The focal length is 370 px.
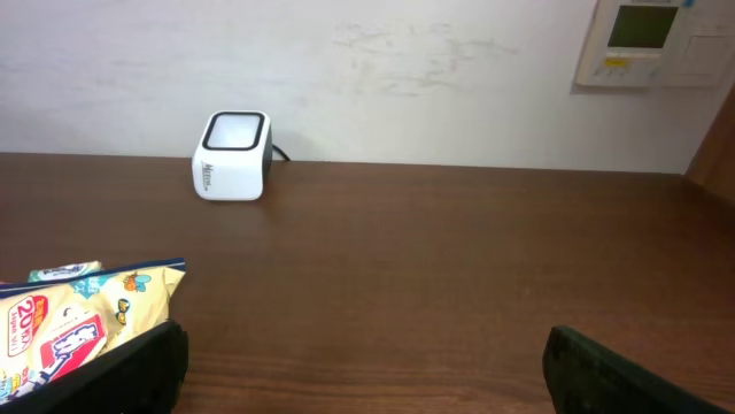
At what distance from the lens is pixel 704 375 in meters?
0.288

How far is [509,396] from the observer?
0.267 meters

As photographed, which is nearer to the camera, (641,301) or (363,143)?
(641,301)

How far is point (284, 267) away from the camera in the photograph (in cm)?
38.4

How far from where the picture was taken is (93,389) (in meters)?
0.064

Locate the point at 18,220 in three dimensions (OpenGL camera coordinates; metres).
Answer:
(-0.415, -0.017, -0.444)

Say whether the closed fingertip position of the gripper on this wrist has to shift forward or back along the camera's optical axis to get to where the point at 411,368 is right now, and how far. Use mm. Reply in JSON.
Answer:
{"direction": "forward", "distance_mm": 190}

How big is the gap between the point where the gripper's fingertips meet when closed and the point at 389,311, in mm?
250

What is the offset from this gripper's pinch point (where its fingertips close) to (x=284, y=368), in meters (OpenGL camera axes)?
(-0.060, -0.088, -0.186)

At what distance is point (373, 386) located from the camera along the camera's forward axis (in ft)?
0.885

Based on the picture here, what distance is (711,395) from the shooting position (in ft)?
0.898

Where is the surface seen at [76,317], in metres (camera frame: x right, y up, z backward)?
(-0.194, -0.076, -0.249)

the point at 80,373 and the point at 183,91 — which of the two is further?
the point at 183,91

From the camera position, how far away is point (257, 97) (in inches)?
22.97

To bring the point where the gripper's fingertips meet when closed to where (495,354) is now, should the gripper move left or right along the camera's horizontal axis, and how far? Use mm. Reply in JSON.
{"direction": "right", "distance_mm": 106}

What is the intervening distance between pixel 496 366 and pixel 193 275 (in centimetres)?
28.9

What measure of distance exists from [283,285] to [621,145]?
61.6 centimetres

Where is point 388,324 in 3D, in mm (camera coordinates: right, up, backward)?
(21, -103, -322)

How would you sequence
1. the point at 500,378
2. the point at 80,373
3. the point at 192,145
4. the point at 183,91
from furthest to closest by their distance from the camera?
the point at 192,145
the point at 183,91
the point at 500,378
the point at 80,373

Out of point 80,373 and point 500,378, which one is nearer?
point 80,373

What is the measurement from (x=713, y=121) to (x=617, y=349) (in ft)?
1.802

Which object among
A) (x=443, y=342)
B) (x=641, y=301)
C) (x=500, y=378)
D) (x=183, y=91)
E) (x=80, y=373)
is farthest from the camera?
(x=183, y=91)

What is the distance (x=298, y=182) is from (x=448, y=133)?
0.260 metres

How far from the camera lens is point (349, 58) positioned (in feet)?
1.833

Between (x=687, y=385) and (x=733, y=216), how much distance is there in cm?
37.4

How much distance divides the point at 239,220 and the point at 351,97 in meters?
0.264

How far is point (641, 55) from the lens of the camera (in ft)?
1.855
